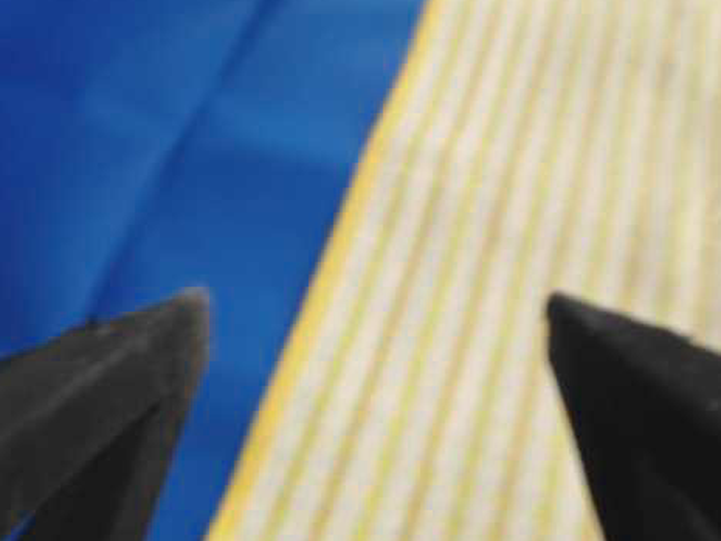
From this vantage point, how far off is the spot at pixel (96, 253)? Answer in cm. ~36.6 cm
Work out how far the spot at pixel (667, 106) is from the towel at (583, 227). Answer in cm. ~7.9 cm
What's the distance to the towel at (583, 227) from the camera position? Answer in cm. ~38.1 cm
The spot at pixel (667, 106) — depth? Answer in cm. ~42.0 cm
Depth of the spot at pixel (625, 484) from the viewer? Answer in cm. ~13.4 cm
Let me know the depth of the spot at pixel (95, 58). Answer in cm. ~43.1 cm
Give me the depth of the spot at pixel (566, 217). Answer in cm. ~38.4 cm
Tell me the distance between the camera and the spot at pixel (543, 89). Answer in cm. ~42.5 cm
